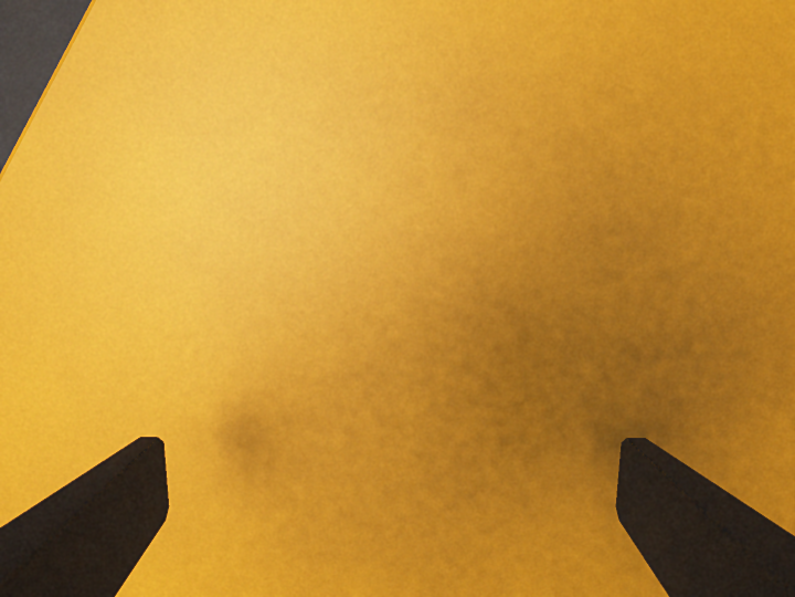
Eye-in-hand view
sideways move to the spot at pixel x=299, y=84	1.9 cm to the left
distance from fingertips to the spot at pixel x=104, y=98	9.7 cm
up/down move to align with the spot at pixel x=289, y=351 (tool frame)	1.8 cm up
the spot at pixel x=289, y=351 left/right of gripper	left
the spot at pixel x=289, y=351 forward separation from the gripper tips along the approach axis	2.2 cm
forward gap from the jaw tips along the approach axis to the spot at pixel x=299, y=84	2.3 cm
